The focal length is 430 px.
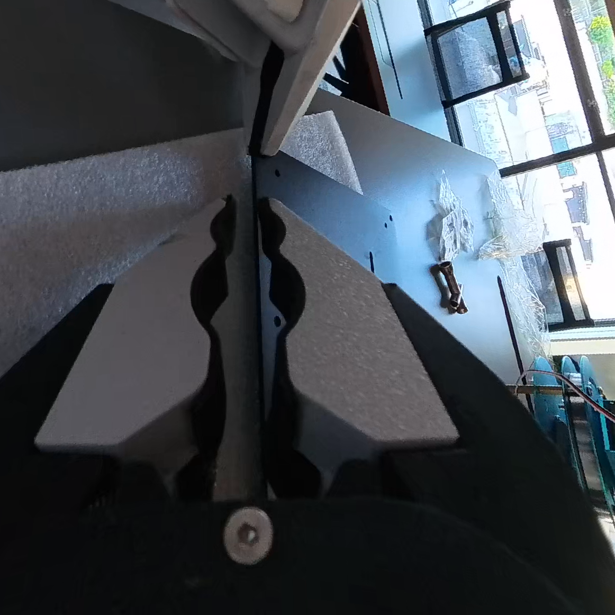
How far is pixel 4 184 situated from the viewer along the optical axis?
9.3cm

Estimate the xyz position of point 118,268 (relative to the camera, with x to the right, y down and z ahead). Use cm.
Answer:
(-5.5, -1.2, 11.7)

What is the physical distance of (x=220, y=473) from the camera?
141 mm

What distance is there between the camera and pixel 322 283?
0.317 feet

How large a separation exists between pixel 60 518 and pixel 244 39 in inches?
6.77

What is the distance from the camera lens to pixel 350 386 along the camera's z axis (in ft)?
0.25

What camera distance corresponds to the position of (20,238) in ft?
0.32

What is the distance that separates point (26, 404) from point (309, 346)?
49mm

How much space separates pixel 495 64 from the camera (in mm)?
2216

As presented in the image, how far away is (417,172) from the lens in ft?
1.16

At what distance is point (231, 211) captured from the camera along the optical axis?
12.4 cm

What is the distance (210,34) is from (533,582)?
18.0cm

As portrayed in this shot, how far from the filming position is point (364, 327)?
3.47 inches

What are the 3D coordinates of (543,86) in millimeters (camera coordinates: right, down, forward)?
(1671, -1605, 3054)

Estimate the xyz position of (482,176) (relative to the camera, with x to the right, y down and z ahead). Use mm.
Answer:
(214, -167, 539)
